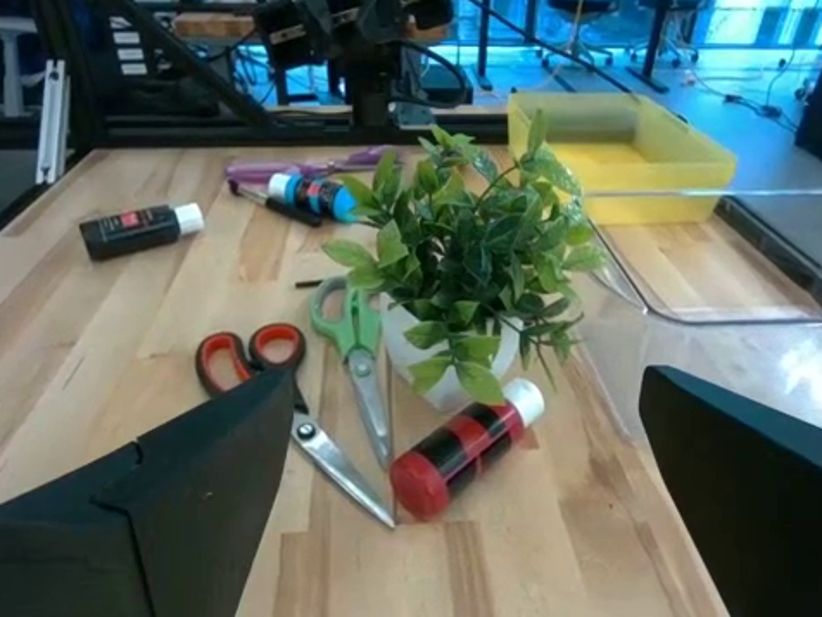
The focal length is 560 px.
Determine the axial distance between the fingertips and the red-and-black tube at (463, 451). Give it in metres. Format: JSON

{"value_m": 0.150}

